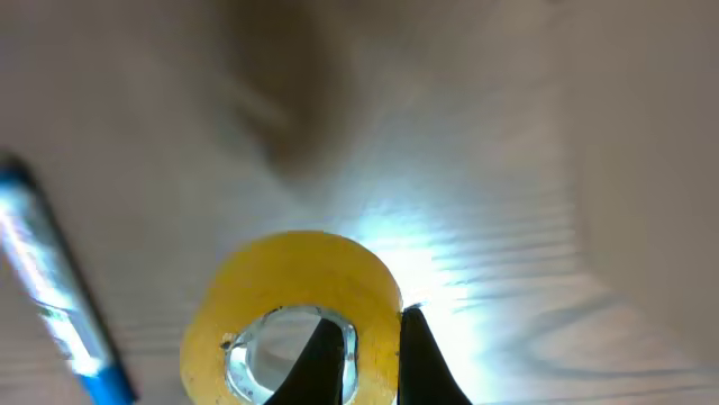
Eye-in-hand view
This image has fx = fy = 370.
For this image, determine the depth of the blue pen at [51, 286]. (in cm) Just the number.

16.1

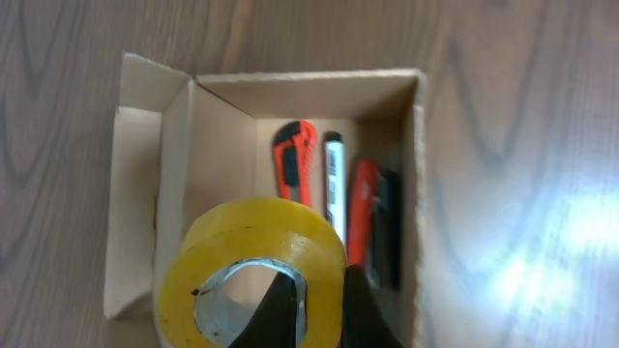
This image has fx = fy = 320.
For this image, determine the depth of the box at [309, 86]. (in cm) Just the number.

19.6

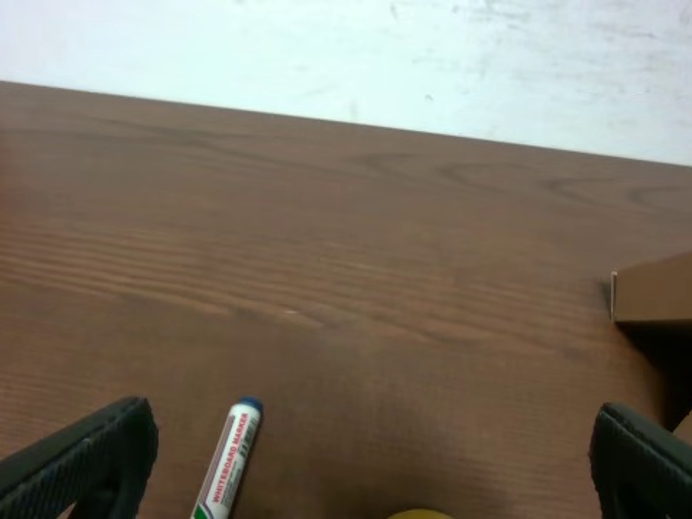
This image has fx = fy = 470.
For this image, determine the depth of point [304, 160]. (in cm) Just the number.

50.3

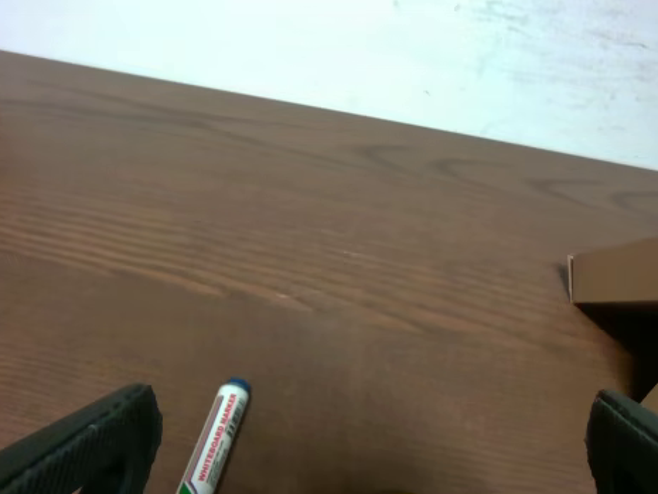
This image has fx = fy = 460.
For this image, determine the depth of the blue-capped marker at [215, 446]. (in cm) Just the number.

22.2

